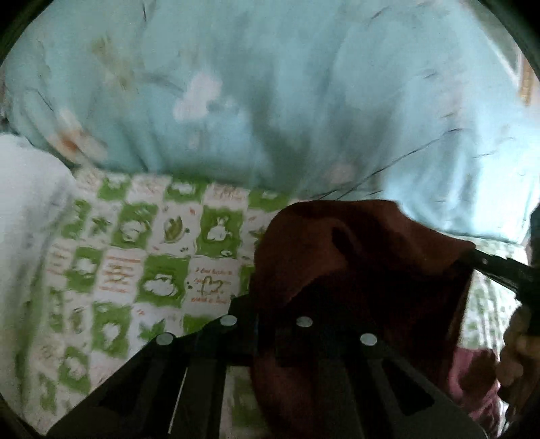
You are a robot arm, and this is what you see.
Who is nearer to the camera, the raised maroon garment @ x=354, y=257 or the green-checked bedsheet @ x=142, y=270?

the raised maroon garment

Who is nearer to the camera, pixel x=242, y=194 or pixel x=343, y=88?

pixel x=343, y=88

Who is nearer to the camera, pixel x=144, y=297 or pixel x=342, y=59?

pixel x=342, y=59

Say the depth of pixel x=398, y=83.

It's roughly 11.3 cm from the lens.

